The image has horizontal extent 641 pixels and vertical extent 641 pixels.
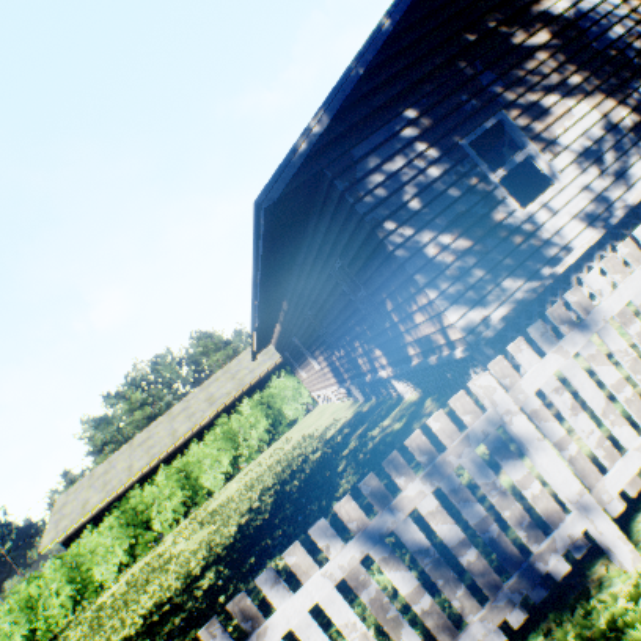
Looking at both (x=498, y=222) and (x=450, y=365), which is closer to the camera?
(x=498, y=222)

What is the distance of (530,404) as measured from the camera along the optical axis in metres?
3.20

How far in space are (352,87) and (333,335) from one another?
7.78 m

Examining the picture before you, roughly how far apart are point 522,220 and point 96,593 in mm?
27027

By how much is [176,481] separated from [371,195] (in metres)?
23.0

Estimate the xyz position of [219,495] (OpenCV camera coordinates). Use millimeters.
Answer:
(-4756, 8262, 24198)

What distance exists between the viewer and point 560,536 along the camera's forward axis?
3.04m

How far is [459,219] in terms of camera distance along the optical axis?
7.67 meters

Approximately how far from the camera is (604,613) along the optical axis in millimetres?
2845

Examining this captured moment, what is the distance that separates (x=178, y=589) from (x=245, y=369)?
825 inches

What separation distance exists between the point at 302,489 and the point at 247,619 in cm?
911

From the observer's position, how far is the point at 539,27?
8.53 metres

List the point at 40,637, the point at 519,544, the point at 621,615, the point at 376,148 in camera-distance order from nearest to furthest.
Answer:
1. the point at 621,615
2. the point at 519,544
3. the point at 376,148
4. the point at 40,637

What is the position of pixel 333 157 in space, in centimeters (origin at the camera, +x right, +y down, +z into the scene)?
(21, -248, 757)

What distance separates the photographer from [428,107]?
26.0 ft

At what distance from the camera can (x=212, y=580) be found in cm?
1051

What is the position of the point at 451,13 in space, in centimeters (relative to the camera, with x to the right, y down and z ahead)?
(223, -521, 833)

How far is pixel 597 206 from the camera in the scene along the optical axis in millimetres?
8039

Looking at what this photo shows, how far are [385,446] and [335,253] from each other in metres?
3.79

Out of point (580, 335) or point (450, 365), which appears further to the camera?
point (450, 365)

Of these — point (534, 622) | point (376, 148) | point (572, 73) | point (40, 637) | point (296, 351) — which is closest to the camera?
point (534, 622)

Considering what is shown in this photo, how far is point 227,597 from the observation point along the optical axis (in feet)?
27.9

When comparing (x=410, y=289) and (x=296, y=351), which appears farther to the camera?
(x=296, y=351)
